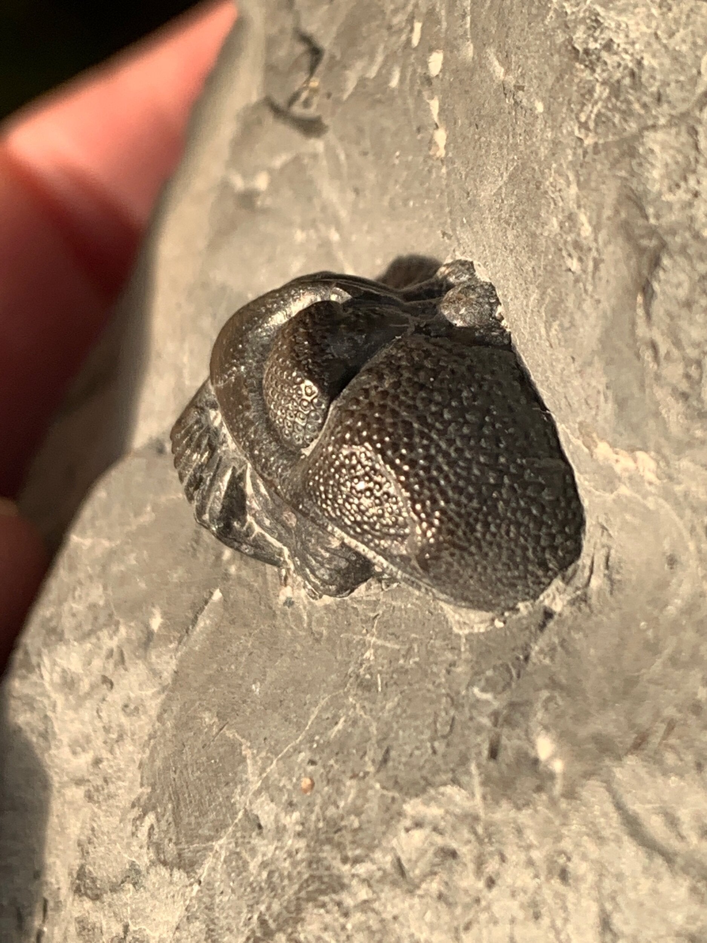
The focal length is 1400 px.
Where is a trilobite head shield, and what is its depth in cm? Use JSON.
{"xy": [381, 441], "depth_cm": 7.8}
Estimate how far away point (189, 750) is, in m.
0.09
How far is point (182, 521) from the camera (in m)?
0.10
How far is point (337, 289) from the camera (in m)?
0.09
